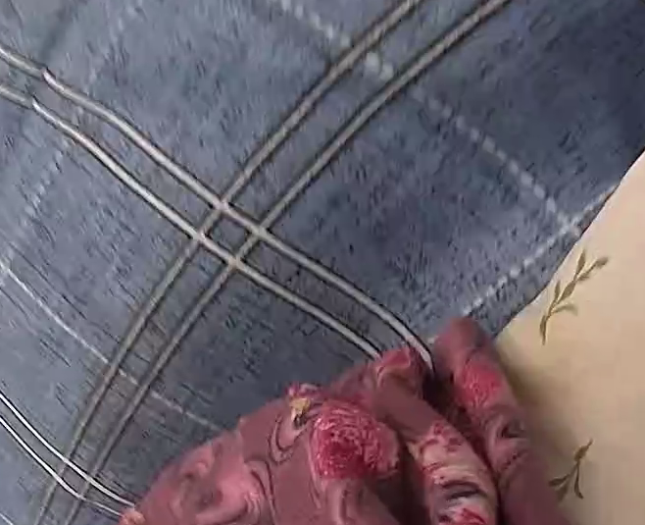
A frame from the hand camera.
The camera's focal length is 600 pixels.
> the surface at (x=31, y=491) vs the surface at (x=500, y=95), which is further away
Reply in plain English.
The surface at (x=31, y=491), by depth.
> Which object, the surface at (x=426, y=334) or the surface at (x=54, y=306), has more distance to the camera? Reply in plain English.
The surface at (x=54, y=306) lies farther out.
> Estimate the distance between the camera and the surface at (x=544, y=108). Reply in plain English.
Around 6.7 in.
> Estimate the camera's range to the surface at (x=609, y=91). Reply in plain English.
The surface at (x=609, y=91) sits about 6.4 in away.
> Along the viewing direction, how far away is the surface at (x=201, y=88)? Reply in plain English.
About 7.6 in.
